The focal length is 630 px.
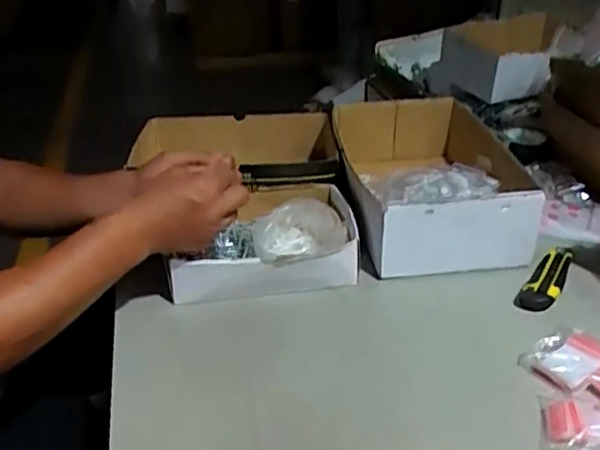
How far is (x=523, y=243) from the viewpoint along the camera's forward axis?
30.09 inches

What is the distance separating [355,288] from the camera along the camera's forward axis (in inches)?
29.93

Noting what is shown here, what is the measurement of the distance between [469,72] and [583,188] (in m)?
0.389

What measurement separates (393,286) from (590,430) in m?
0.275

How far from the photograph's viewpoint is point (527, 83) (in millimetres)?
1098

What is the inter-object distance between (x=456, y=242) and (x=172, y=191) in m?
0.336

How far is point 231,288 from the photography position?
28.78 inches

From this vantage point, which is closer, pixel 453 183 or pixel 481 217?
pixel 481 217

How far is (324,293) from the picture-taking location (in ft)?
2.486

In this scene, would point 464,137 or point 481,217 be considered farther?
point 464,137

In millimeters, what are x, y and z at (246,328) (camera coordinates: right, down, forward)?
(-63, 122, 745)

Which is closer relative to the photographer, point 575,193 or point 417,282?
point 417,282

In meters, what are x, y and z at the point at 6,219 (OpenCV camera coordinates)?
(-0.473, -0.008, 1.019)

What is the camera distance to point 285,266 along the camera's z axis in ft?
2.338

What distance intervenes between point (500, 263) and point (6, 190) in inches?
28.11

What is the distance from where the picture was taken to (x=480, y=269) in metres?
0.778

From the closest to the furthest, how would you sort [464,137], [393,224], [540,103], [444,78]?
[393,224] → [464,137] → [540,103] → [444,78]

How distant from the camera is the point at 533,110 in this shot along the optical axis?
104.2 cm

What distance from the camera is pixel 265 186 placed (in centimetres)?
85.3

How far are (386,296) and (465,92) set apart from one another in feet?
2.086

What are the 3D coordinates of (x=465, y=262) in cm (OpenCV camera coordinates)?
(20.1, 4.6, 77.0)

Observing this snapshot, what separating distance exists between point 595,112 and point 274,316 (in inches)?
21.56

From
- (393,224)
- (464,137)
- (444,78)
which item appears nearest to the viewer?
(393,224)
